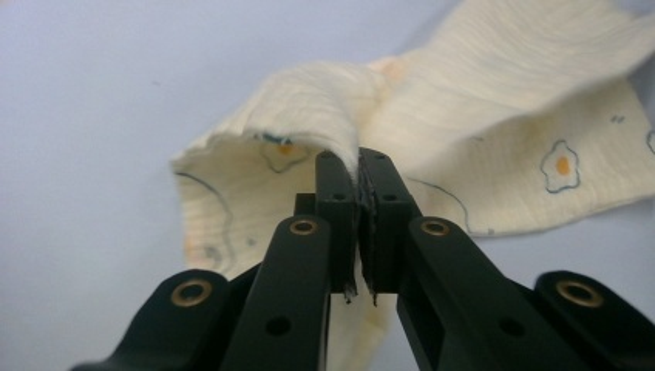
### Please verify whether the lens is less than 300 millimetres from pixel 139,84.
yes

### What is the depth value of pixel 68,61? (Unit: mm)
211 millimetres from the camera.

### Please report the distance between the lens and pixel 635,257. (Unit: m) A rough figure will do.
0.18 metres, roughly.

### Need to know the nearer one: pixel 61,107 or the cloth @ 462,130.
Going with the cloth @ 462,130.

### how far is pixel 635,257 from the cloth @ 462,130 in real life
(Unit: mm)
Straight line: 116 millimetres.

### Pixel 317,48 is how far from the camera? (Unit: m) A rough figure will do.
That's 0.22 metres.

